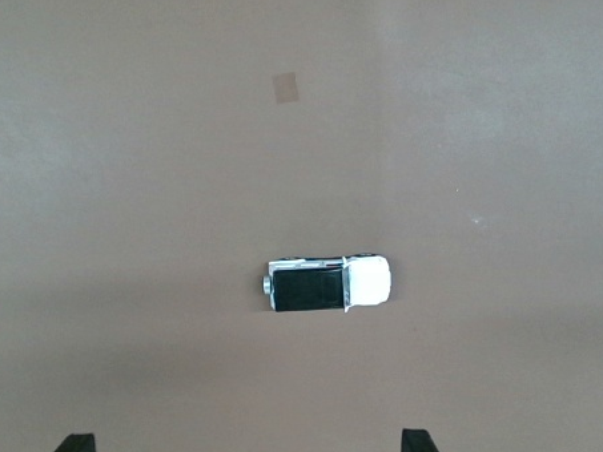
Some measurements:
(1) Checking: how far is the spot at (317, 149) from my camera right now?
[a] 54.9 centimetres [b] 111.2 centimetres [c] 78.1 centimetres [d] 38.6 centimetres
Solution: [a]
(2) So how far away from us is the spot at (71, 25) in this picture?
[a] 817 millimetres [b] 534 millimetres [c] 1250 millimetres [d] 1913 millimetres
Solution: [b]
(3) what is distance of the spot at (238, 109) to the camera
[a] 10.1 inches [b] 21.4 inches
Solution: [b]
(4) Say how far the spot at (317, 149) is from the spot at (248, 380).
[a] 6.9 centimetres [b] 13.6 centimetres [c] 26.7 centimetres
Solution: [c]
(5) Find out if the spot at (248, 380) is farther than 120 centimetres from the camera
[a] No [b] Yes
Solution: [a]
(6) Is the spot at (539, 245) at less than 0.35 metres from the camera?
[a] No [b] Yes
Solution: [a]
